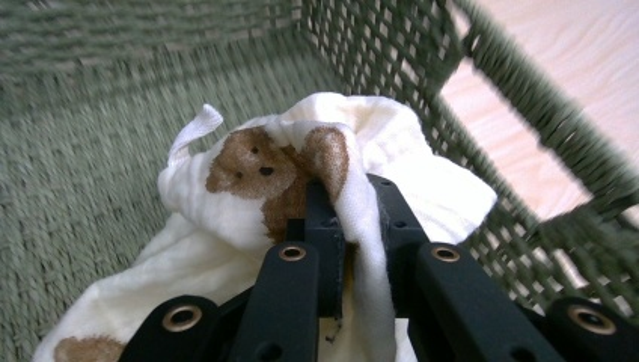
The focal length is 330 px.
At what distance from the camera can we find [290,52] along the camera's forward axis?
267 mm

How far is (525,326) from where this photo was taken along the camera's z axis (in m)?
0.051

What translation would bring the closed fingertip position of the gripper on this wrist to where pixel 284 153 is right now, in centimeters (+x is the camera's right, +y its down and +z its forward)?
(-2.2, -1.7, 0.2)

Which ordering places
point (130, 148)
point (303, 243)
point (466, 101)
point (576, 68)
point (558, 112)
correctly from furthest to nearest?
point (576, 68) > point (466, 101) > point (130, 148) > point (558, 112) > point (303, 243)

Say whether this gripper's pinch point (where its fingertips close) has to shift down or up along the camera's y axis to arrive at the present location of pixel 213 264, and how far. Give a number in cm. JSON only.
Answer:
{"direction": "down", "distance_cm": 2.3}

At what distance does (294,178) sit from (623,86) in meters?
0.405

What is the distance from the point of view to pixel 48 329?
0.509 ft

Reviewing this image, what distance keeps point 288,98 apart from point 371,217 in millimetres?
179

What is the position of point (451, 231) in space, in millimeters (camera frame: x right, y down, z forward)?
(45, 17, 110)

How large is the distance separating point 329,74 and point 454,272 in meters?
0.222

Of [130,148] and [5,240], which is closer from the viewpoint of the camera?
[5,240]

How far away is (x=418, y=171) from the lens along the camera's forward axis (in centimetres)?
12.2

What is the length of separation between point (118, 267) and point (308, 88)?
173mm

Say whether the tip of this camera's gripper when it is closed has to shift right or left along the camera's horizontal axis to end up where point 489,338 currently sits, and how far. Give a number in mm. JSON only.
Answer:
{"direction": "right", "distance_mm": 16}

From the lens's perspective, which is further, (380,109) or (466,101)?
(466,101)

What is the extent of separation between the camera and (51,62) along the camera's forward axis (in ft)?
0.707

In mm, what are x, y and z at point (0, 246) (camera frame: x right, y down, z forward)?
(-165, 34, 168)

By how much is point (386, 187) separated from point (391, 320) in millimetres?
38

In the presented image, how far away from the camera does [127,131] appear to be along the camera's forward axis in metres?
0.212

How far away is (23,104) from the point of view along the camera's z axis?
0.681 ft

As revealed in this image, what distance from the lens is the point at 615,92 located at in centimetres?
33.0

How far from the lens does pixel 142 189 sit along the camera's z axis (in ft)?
0.642

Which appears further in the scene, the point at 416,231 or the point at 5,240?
the point at 5,240

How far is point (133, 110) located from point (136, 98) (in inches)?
0.42

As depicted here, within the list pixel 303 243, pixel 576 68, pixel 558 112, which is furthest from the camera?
pixel 576 68

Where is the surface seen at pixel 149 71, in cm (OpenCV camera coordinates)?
(-12.3, -8.0, 23.6)

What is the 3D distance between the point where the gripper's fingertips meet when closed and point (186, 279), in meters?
0.063
